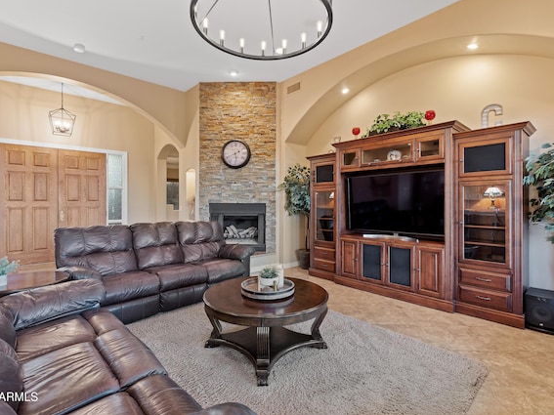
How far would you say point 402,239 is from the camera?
3904 millimetres

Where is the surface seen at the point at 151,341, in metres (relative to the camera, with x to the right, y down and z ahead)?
(-1.14, 1.22, 2.68)

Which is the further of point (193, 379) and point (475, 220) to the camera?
point (475, 220)

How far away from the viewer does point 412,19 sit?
3544 mm

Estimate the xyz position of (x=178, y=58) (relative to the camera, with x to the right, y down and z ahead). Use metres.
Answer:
(-1.55, -2.35, 4.60)

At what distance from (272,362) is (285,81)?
15.7ft

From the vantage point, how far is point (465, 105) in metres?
3.77

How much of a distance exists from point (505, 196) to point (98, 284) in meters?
3.98

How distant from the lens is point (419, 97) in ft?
13.7

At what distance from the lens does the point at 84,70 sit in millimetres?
4740

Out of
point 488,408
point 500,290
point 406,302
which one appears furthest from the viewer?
point 406,302

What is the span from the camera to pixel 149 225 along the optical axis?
13.1 feet

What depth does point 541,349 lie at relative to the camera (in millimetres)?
2529

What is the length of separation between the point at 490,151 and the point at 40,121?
24.3 ft

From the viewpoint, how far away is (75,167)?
6.10 metres

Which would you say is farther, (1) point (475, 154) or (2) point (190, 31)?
(2) point (190, 31)

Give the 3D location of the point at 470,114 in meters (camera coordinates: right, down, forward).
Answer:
(2.49, -1.19, 3.73)

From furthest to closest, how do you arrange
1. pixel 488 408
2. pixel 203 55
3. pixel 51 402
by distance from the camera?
pixel 203 55, pixel 488 408, pixel 51 402

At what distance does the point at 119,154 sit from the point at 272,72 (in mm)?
3965

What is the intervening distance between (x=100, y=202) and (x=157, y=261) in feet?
11.9

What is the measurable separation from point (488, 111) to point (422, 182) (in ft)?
3.64

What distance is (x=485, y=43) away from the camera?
3312mm

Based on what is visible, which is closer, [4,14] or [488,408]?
[488,408]
